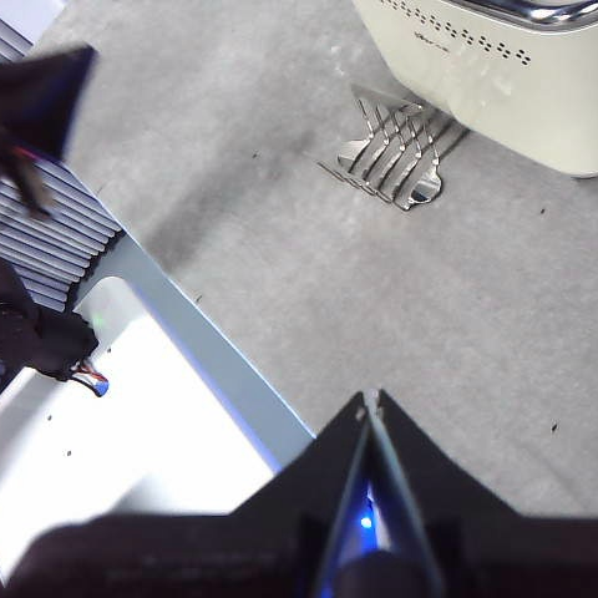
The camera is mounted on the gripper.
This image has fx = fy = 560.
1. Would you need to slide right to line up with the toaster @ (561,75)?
Yes.
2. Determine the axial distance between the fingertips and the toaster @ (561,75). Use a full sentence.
Looking down the gripper's axis, the fingertips are behind the toaster @ (561,75) by 23.3 cm.
